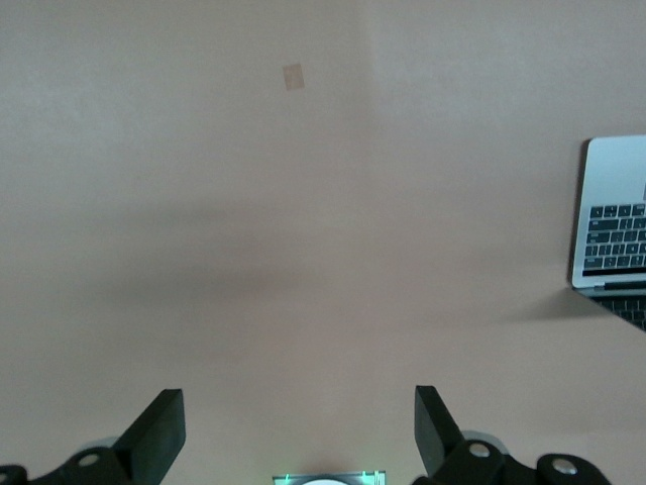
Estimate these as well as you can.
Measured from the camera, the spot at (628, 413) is 0.629 m away.
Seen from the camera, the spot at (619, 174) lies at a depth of 0.520 m.
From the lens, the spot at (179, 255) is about 0.565 m away.
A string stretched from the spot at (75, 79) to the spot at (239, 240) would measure 0.295 m.
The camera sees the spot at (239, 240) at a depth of 0.557 m.
